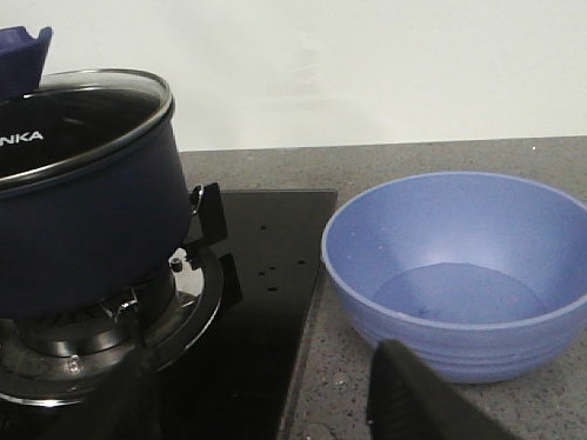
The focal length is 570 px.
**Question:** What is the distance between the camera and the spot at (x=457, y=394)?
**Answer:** ~9.2cm

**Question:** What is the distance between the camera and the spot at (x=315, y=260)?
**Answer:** ~43.2cm

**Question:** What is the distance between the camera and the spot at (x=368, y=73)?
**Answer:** ~56.9cm

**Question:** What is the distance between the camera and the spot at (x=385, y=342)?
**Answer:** ~11.3cm

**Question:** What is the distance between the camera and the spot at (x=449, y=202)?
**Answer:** ~38.7cm

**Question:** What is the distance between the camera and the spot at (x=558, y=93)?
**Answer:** ~56.0cm

